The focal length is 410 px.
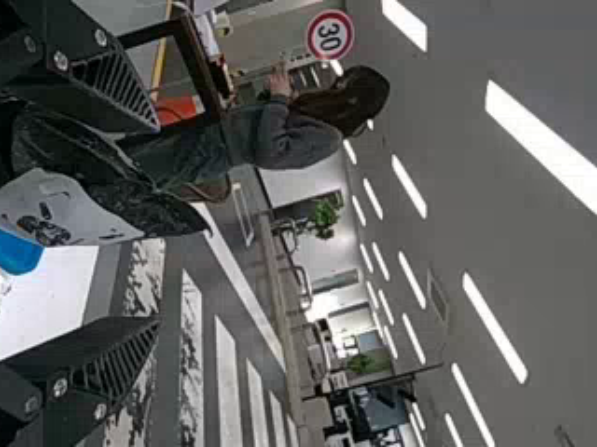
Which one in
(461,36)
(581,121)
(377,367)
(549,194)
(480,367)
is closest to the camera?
(581,121)

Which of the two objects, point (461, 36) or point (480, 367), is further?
point (480, 367)

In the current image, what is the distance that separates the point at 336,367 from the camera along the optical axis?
9117 mm

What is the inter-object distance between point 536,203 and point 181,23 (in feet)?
8.988

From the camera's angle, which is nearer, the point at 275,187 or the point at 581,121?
the point at 581,121

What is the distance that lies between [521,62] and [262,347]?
4.382 metres

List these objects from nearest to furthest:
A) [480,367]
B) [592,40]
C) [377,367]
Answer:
[592,40]
[480,367]
[377,367]

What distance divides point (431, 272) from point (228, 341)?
3559 millimetres

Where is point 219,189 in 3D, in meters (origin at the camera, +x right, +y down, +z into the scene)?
(-0.428, -0.186, 2.191)

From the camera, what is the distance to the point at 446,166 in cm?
453.6

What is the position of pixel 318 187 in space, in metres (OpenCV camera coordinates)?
(0.437, -0.812, 9.057)

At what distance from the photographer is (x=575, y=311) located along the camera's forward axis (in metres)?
2.818

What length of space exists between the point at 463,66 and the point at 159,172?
9.793ft

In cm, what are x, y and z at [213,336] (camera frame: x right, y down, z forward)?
(-75.3, 100.4, 359.9)

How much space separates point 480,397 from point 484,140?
3923 millimetres

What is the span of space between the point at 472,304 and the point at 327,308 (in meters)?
4.643

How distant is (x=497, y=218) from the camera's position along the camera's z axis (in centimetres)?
362.7

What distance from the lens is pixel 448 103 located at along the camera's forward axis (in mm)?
4033

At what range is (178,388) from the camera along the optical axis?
2.596 meters

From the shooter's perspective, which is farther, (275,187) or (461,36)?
(275,187)

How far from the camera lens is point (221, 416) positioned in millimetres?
3186

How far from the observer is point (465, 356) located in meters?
5.726

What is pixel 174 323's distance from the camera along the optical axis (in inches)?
112.51
